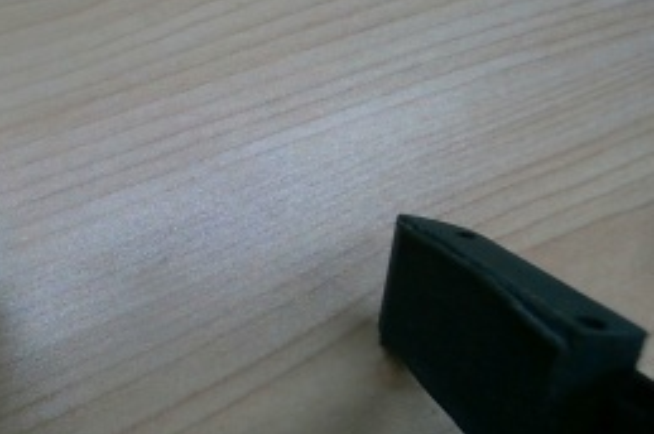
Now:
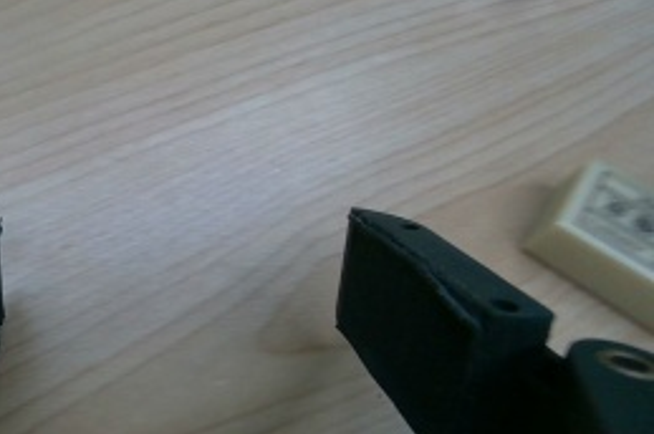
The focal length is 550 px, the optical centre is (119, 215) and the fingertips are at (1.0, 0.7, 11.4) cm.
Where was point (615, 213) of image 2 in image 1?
out of view
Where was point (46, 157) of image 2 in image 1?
[139, 164]
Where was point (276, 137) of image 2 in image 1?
[388, 147]
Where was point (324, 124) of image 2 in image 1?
[440, 134]
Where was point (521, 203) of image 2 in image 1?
out of view
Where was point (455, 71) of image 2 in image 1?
[589, 77]
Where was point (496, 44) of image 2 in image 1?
[636, 47]
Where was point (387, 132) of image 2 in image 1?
[512, 144]
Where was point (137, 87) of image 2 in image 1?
[235, 90]
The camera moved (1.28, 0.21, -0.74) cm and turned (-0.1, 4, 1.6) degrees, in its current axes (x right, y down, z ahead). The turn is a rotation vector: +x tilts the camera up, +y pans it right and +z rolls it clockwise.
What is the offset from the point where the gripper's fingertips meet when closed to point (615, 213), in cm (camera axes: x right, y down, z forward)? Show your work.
Same point in image 1: out of view, so can't triangulate
Depth ≈ 11.2 cm
Right of the camera = (x − centre x) × depth ÷ focal length = (615 − 119) × 11.2 ÷ 550 = 10.1 cm
Down from the camera = (y − centre y) × depth ÷ focal length = (213 − 215) × 11.2 ÷ 550 = 0.0 cm
From the fingertips = (right, down, depth) − fingertips = (10.1, 0.0, 11.2) − (1.0, 0.7, 11.4) = (9.1, -0.7, -0.2) cm
Between the fingers? no
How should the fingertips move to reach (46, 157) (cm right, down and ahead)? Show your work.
Same point in image 1: (139, 164)
Lens distortion: small
Without the rotation = (139, 164) rotated by (0.1, -4, -1.6) degrees = (99, 163)
Shift in x = 99 − 46 = 53 px
Pixels from centre = 99 − 119 = -20 px
Depth = (focal length × move right − pixels from centre × move ahead) ÷ shift = (550 × 1.28 − (-20) × (-0.74)) ÷ 53 = (704 − 14.8) ÷ 53 = 689.2 ÷ 53 = 13.0 cm
Right of the camera = (x − centre x) × depth ÷ focal length = (46 − 119) × 13.0 ÷ 550 = -1.7 cm
Down from the camera = (y − centre y) × depth ÷ focal length = (157 − 215) × 13.0 ÷ 550 = -1.4 cm
From the fingertips = (right, down, depth) − fingertips = (-1.7, -1.4, 13.0) − (1.0, 0.7, 11.4) = (-2.7, -2.1, 1.6) cm
Between the fingers? no
